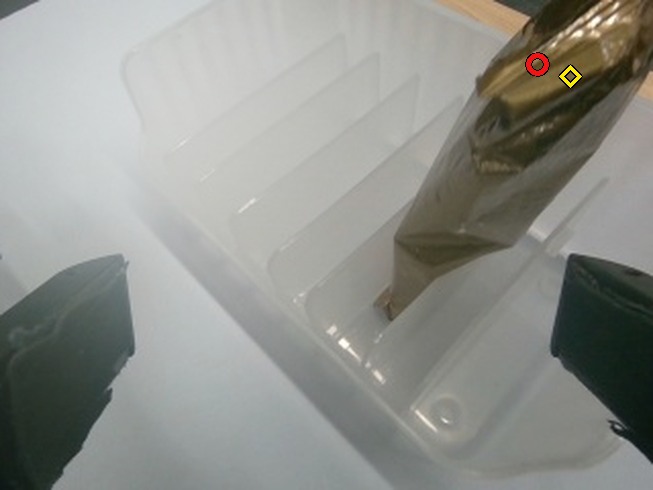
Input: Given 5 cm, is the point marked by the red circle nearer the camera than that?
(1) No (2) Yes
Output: (1) No
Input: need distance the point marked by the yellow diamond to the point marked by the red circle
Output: 0.6 cm.
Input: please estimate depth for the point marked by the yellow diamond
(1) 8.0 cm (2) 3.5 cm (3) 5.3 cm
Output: (1) 8.0 cm
